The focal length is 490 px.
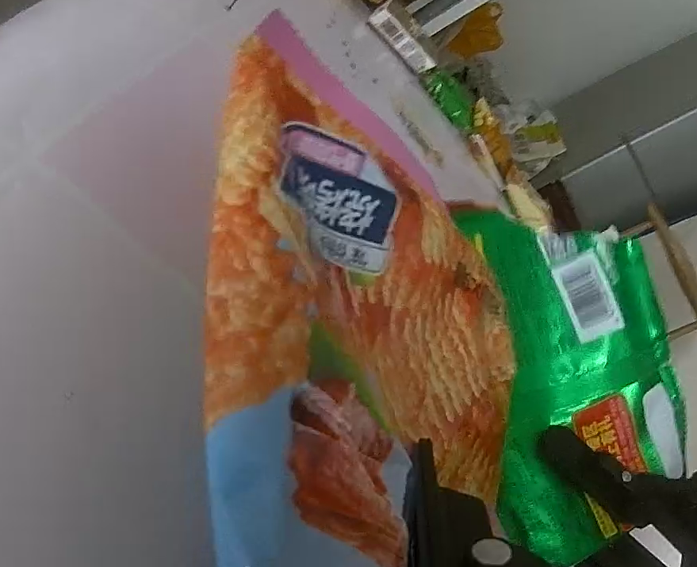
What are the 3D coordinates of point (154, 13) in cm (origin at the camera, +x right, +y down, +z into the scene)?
(-8.0, -11.1, 16.6)

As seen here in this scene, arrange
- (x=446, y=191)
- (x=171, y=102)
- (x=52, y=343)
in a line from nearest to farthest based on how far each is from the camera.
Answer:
1. (x=52, y=343)
2. (x=171, y=102)
3. (x=446, y=191)

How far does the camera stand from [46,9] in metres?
0.129

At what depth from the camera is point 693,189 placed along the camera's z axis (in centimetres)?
176.6

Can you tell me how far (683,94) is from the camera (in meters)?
1.614

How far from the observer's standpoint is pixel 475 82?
6.146 ft

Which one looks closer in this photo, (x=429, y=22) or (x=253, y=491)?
(x=253, y=491)

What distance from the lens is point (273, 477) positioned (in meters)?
0.067

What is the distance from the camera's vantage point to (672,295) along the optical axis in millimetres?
1599

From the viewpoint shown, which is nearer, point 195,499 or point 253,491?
point 253,491

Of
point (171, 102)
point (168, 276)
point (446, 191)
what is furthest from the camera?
point (446, 191)

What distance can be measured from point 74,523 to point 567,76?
100.53 inches

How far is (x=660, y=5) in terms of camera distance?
1726 millimetres

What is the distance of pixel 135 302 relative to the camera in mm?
103

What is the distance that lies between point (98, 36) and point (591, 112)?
2311 mm

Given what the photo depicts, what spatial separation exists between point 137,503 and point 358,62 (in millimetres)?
301

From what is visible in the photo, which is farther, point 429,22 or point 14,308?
point 429,22

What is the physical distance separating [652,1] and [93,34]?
8.368 feet

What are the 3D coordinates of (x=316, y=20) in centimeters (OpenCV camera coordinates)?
(-2.4, -17.5, 29.1)

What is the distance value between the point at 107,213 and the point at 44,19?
9.1cm

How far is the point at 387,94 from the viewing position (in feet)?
1.054

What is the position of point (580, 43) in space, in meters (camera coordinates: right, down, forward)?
(1.075, -1.201, 1.967)

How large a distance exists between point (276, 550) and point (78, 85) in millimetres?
132
